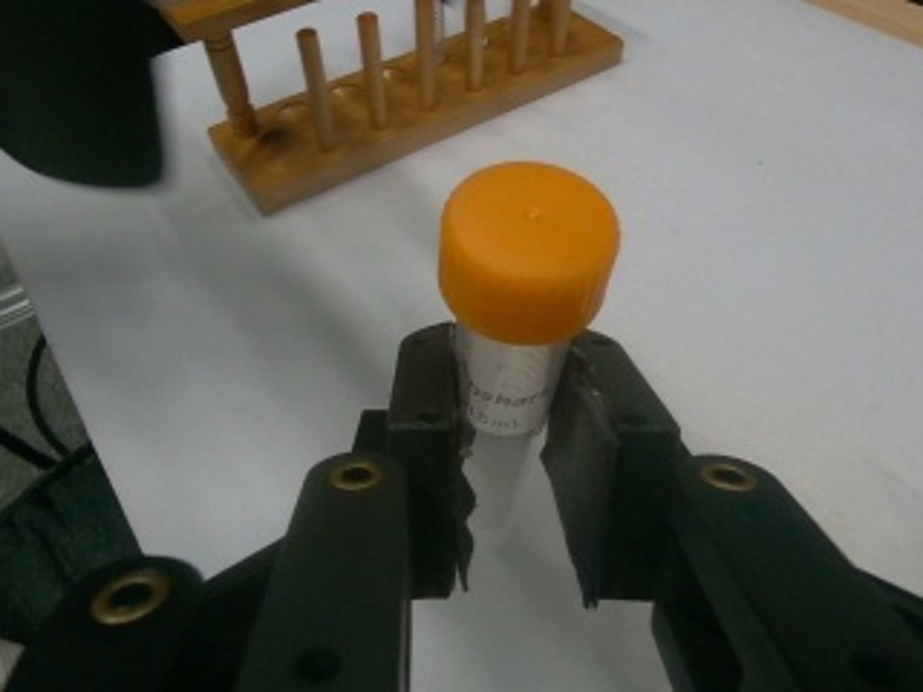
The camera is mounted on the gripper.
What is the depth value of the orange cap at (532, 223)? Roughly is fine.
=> 0.06 meters
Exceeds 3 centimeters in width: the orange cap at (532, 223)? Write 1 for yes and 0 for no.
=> 0
